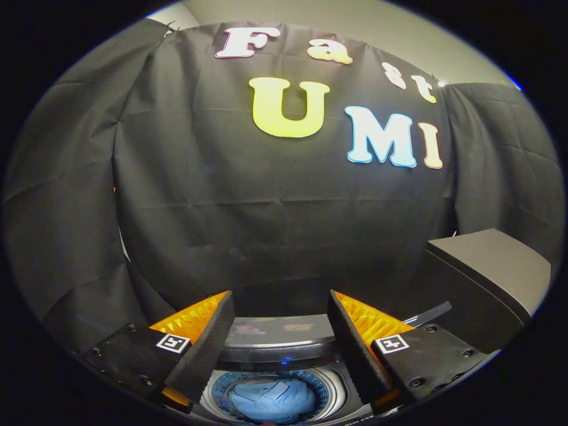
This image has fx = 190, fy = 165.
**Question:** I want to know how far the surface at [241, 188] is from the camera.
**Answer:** It's about 656 millimetres away.

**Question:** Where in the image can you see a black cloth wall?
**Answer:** [269, 225]

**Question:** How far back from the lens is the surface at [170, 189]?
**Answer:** 543 millimetres.

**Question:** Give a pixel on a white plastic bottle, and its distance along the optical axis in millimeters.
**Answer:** No white plastic bottle in view, so I can't say.

